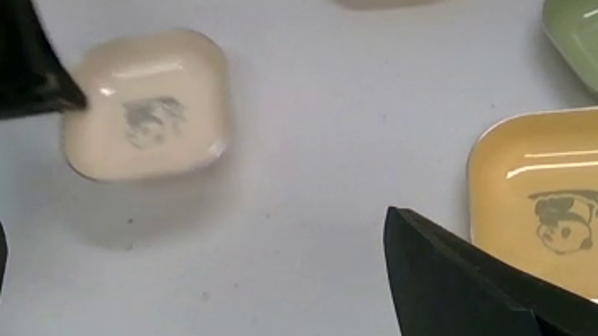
**What forward distance along the tool axis separates the fingertips from the yellow-orange plate @ x=588, y=197?
1: 38.2 cm 2: 18.7 cm**
2

**does the gripper need to shift left to line up with the yellow-orange plate @ x=588, y=197
1: No 2: Yes**
1

